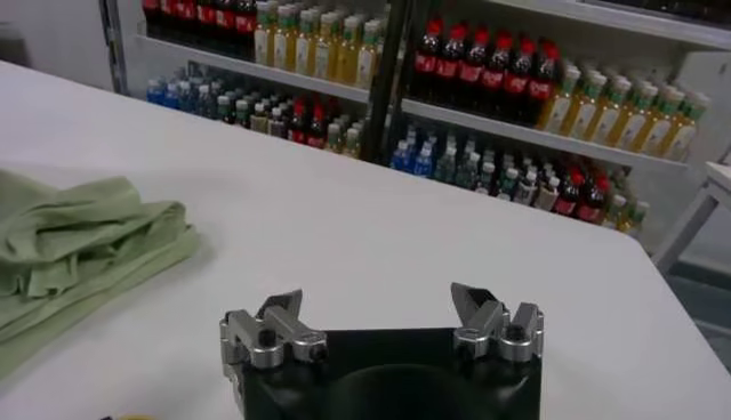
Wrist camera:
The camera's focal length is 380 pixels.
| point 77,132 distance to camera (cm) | 50.8 |
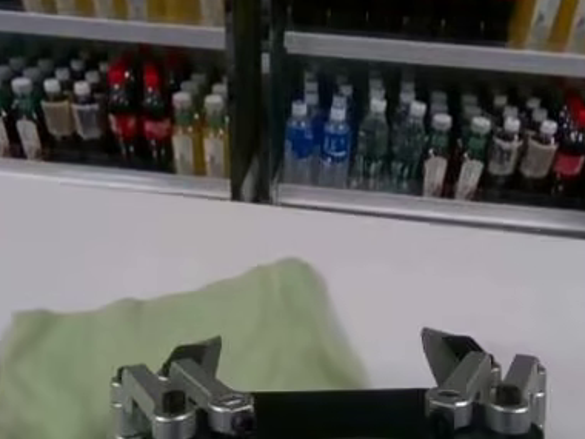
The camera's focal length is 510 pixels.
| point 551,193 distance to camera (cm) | 107.2 |
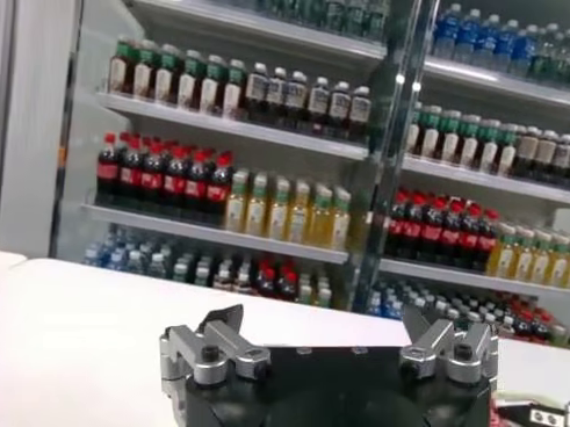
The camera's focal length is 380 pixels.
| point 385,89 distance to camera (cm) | 122.0 |
